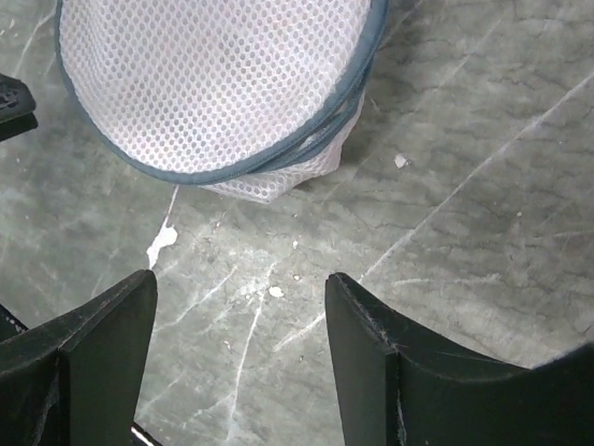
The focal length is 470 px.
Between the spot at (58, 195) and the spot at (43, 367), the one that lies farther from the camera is the spot at (58, 195).
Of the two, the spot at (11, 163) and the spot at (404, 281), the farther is the spot at (11, 163).
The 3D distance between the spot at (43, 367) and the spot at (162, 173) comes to 15.9 centimetres.
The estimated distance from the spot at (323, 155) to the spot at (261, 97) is 3.9 centimetres.
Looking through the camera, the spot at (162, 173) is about 22.1 centimetres away.
